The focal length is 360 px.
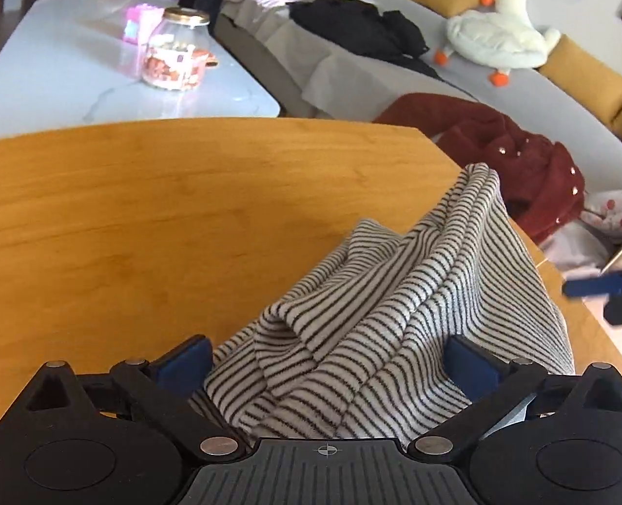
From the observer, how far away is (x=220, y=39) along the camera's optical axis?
6.335ft

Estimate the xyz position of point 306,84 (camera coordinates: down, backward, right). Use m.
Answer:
(-0.628, -1.262, -0.020)

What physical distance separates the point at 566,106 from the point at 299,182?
4.534 ft

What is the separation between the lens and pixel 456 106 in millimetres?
897

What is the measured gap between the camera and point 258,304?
200 millimetres

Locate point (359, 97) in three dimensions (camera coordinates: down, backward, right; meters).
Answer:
(-0.503, -1.100, 0.155)

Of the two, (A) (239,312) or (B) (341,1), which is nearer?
(A) (239,312)

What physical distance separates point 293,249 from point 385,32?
1316 mm

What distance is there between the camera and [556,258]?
69.7 centimetres

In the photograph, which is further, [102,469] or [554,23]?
[554,23]

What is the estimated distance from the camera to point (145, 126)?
276 millimetres

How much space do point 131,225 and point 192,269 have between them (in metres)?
0.05

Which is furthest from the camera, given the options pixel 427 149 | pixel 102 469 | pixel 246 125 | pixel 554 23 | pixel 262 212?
pixel 554 23

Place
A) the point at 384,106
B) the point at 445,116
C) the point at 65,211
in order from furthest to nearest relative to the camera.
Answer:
the point at 384,106 → the point at 445,116 → the point at 65,211

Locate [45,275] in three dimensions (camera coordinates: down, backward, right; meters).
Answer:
(0.012, -0.158, -0.143)

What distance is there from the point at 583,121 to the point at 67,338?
1.57 m

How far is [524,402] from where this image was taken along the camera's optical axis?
71 millimetres

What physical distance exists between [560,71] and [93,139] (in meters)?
1.65

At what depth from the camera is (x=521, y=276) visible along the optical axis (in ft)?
0.52

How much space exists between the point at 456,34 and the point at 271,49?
0.81 meters

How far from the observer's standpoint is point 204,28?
1.799 ft

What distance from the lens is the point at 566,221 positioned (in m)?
0.71

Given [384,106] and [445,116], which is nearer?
[445,116]
